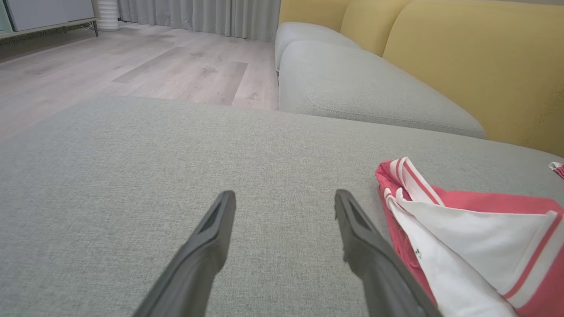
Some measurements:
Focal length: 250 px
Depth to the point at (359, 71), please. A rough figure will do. approx. 36 inches
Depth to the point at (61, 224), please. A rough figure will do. approx. 8 inches
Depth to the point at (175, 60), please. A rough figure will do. approx. 81 inches
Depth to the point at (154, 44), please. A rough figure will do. approx. 95 inches
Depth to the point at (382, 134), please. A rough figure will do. approx. 16 inches
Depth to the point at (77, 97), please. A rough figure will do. approx. 49 inches
